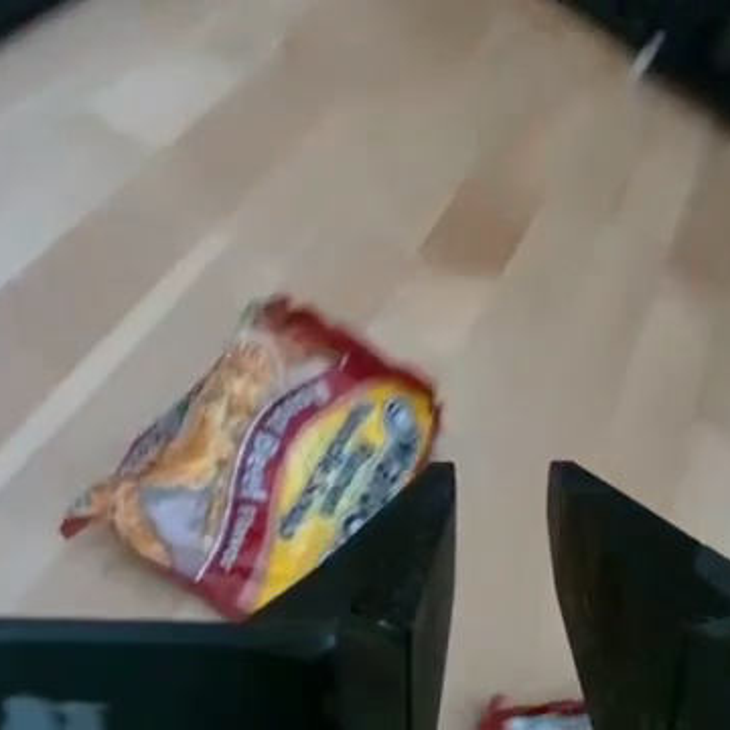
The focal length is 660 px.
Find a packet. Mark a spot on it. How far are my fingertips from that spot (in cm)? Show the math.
Where the fingertips would meet: at (499, 486), depth ~ 11.0 cm
Packet: at (290, 445), depth ~ 26.5 cm
Ahead = object depth - fingertip depth = 26.5 - 11.0 = 15.5 cm
Right of the fingertips ~ -6.9 cm
Down from the fingertips ~ 1.1 cm
Distance = sqrt(ahead**2 + right**2 + down**2) = sqrt(15.5**2 + (-6.9)**2 + 1.1**2) = 17.0 cm
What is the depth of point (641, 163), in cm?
48.1
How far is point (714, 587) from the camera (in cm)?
6.5
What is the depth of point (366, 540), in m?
0.075
